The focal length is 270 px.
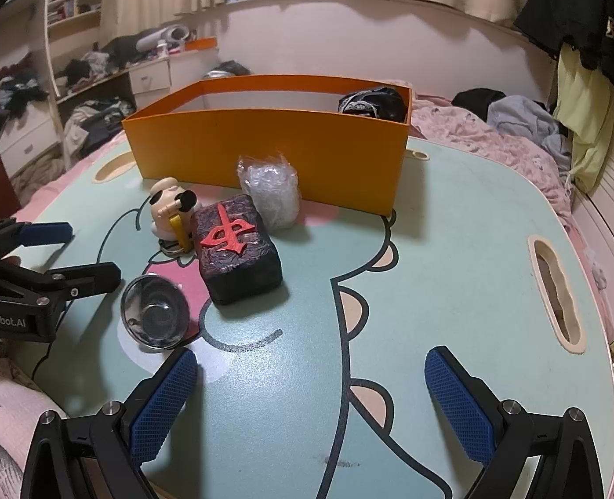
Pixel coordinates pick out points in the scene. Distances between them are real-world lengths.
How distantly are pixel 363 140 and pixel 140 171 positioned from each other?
238mm

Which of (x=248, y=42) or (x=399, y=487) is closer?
(x=399, y=487)

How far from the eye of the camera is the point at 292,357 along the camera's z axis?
12.6cm

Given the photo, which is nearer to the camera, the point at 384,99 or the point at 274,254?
the point at 274,254

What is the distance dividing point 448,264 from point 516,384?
0.296 feet

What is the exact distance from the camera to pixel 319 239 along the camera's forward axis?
0.18 metres

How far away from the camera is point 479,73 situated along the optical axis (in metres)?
0.90

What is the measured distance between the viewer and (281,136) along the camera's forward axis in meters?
0.18

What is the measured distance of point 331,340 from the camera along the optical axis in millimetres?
132

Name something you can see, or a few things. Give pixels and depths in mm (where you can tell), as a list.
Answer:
- slot-shaped cut-out [555,293]
- dark crumpled cloth [373,100]: 206 mm
- bench [465,254]: 171 mm

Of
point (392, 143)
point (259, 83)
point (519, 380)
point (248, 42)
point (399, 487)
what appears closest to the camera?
point (399, 487)

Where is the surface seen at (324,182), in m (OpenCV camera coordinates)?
(0.013, -0.050, 0.196)

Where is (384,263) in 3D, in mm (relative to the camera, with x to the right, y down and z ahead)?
(49, 8, 167)

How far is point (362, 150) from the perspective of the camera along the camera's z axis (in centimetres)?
16.8

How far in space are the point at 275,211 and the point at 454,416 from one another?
151mm

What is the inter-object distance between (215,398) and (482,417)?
113 millimetres

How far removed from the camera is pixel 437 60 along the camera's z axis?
1.01 meters

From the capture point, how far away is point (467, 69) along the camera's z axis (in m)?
0.93
